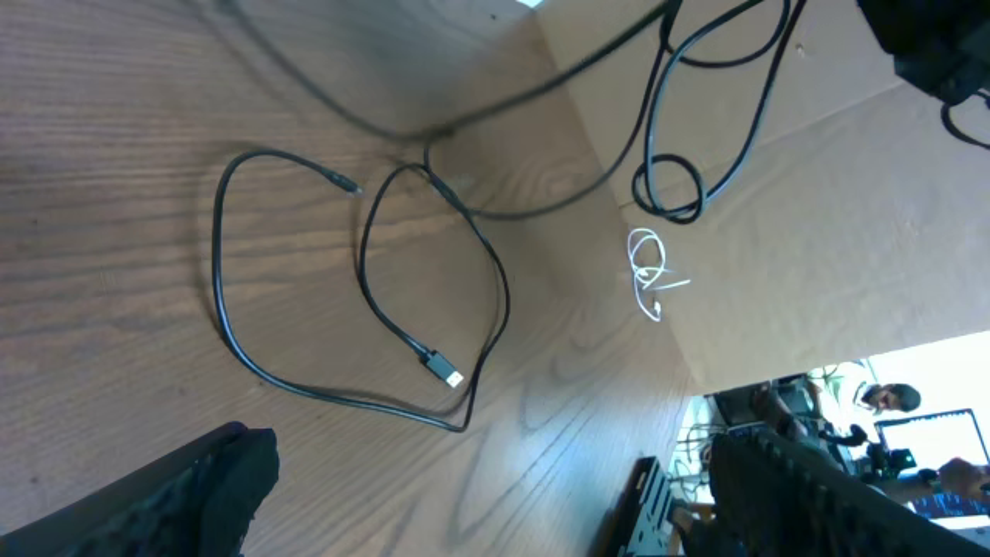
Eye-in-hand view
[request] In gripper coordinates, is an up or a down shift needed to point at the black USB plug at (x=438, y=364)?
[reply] In the tool frame, pointing straight at the black USB plug at (x=438, y=364) requires the gripper to move down.
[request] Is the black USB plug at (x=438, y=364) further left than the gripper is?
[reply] yes
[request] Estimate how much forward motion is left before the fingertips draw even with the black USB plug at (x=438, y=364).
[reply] The forward distance from the fingertips along the gripper's axis to the black USB plug at (x=438, y=364) is 11.1 in.
